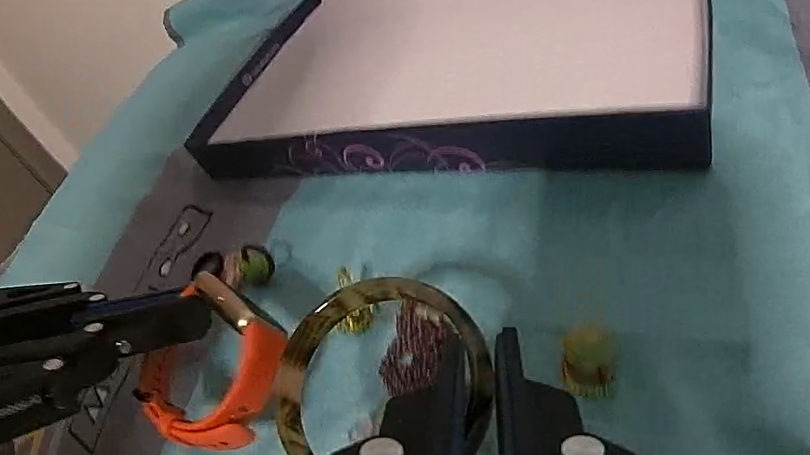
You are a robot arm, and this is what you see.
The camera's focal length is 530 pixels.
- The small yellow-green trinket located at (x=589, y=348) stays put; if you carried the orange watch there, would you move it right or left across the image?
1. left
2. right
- 2
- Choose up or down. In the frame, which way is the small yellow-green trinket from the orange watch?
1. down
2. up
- 2
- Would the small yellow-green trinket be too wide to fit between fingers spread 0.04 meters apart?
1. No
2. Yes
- 1
